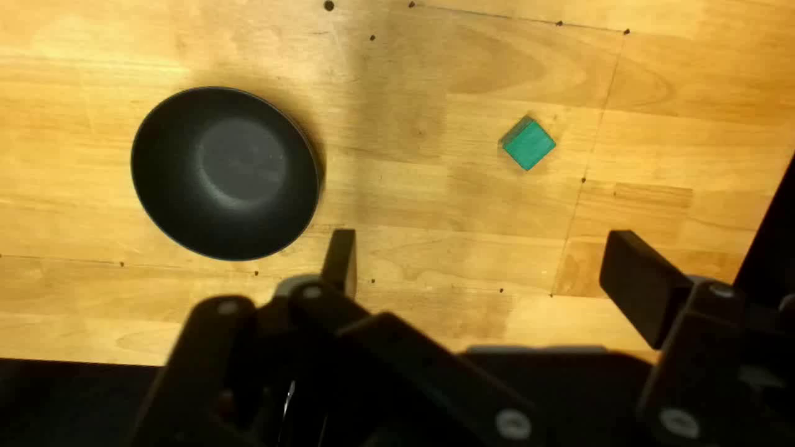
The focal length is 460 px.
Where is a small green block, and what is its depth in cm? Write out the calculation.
Position in the image: (525, 141)
Opposite edges: (513, 128), (542, 158)
Span in pixels = √((542 - 513)² + (158 - 128)²) = 42 px
True span ≈ 4.1 cm
Depth = focal length × true span / span in pixels = 460 × 4.1 / 42 = 44.9 cm
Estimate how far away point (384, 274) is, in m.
0.53
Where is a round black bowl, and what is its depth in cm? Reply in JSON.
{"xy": [225, 162], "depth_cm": 47.6}
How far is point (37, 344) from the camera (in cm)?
55.8
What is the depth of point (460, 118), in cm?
46.5
